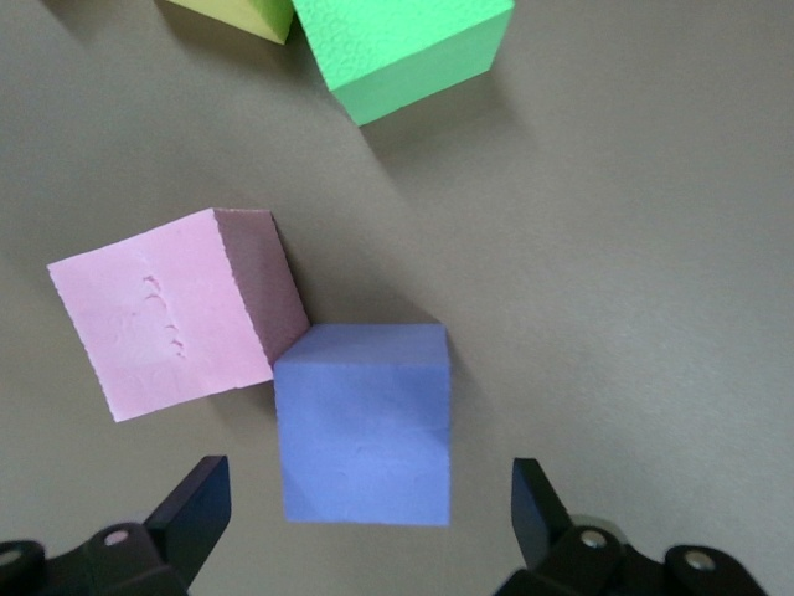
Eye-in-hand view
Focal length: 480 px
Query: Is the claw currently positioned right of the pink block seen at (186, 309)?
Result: yes
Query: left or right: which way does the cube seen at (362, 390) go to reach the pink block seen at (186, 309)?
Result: left
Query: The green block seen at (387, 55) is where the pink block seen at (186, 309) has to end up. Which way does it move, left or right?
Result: right
